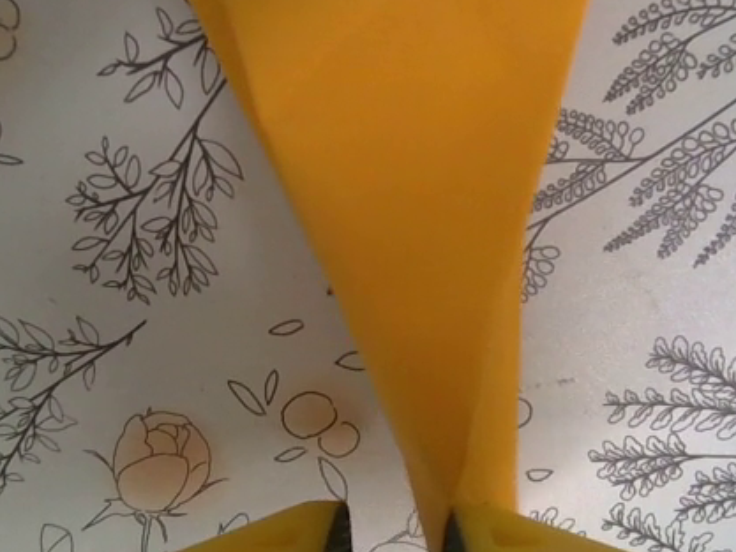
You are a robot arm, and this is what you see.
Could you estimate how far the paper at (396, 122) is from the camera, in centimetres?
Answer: 9.8cm
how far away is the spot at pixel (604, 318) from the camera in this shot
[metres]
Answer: 0.105m
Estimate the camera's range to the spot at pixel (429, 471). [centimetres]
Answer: 10.5cm
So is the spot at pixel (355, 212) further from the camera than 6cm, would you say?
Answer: Yes
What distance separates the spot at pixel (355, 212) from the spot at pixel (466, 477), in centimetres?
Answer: 4.4cm
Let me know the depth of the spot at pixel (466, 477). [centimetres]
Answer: 10.5cm
